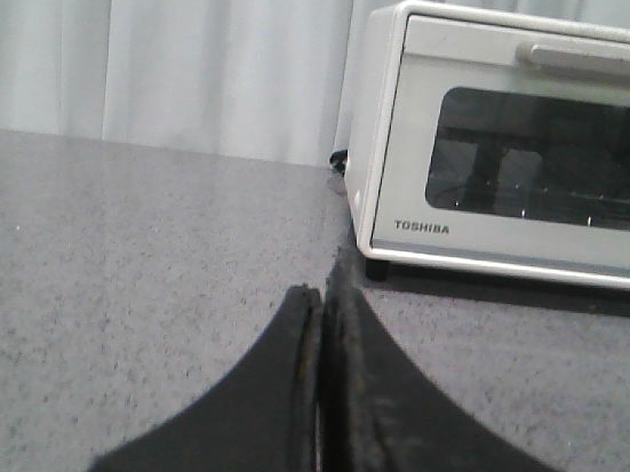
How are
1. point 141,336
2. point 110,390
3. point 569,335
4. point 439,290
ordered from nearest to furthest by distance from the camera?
1. point 110,390
2. point 141,336
3. point 569,335
4. point 439,290

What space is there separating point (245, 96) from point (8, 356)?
0.521 meters

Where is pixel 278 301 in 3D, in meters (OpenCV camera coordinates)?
(-0.025, 0.045, 0.390)

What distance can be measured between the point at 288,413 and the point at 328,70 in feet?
2.345

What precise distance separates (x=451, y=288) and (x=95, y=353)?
263mm

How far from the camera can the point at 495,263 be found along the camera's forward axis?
0.402 metres

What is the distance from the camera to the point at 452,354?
35.0 cm

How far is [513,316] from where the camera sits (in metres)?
0.411

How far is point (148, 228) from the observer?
49.3 cm

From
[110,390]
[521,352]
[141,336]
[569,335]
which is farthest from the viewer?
[569,335]

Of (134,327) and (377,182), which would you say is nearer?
(134,327)

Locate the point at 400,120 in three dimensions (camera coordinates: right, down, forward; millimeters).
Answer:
(60, -80, 385)

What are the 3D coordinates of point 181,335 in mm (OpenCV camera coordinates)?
(-78, 58, 336)

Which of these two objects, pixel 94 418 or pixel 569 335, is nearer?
pixel 94 418

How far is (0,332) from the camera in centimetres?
31.8

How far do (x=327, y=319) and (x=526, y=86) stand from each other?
0.314 metres

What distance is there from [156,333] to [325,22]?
520 mm

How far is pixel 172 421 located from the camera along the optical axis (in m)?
0.069

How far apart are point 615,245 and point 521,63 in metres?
0.155

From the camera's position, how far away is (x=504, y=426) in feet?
0.954

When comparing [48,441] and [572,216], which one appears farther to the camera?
[572,216]

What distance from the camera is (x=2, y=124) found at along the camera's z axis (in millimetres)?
754

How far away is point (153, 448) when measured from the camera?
6.2 centimetres
